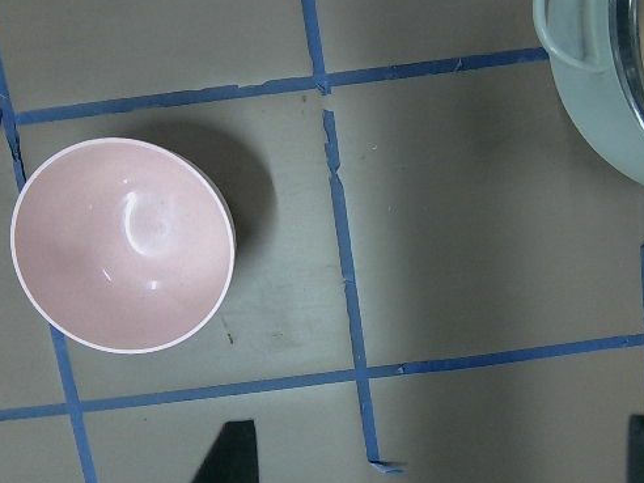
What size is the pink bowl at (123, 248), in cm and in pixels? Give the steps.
Real span: about 14.4 cm
Edges: (122, 139), (122, 352)
Span in pixels = 352 - 139 = 213 px
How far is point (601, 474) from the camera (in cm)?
51.9
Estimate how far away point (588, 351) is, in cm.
49.9
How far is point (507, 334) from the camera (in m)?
0.495
